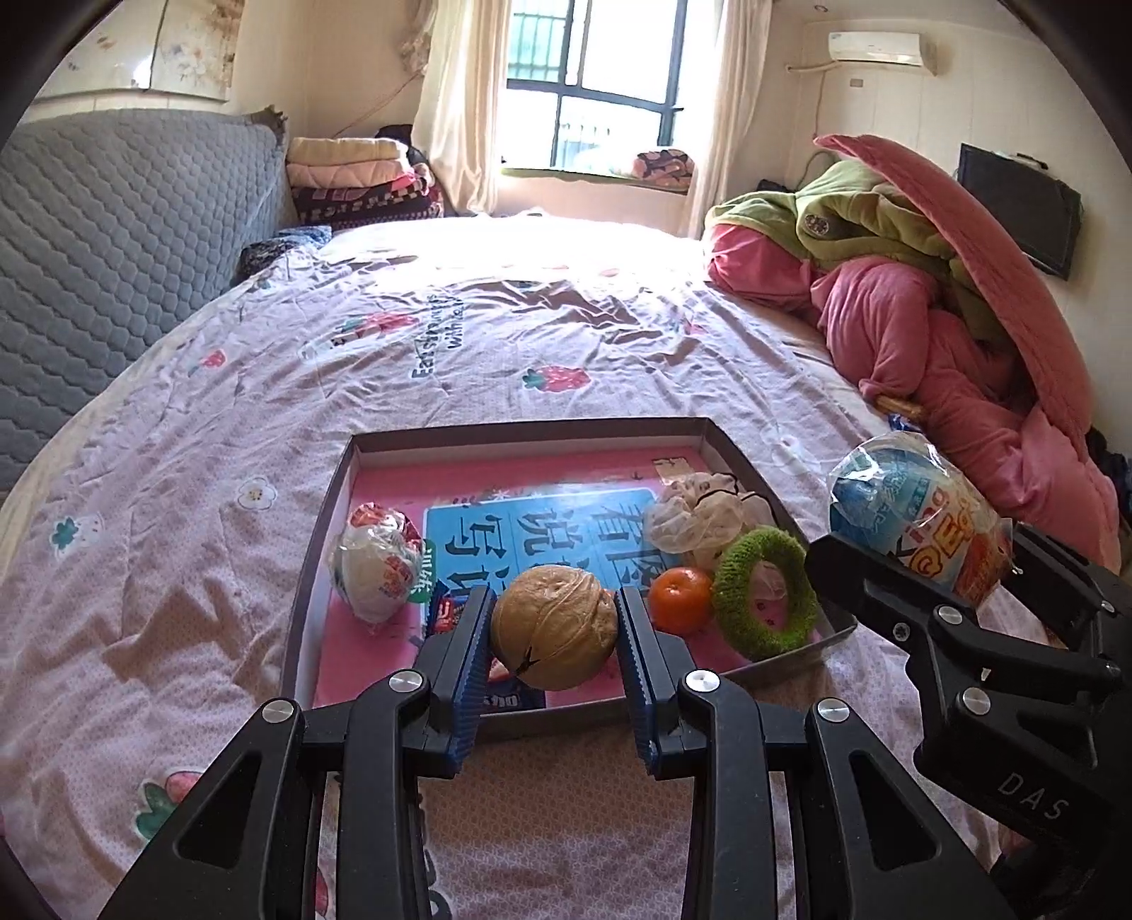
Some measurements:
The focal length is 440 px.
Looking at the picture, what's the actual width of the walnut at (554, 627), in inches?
1.2

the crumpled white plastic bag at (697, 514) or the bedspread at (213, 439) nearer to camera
crumpled white plastic bag

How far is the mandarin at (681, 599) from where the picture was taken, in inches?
8.6

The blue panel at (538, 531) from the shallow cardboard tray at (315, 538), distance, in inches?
5.7

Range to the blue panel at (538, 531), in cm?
29.0

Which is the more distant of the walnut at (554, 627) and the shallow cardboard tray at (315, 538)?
shallow cardboard tray

